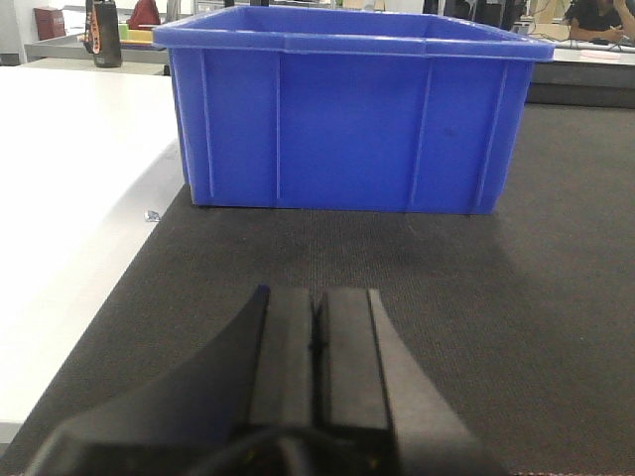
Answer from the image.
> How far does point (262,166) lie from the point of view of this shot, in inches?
Depth: 18.9 in.
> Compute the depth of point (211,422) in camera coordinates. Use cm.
It's 6.6 cm away.
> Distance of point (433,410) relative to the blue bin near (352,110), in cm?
Approximately 40.1 cm.
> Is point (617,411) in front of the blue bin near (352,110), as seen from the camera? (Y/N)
Y
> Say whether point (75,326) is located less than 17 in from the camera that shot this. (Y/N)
Y
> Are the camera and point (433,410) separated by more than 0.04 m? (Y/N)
Y
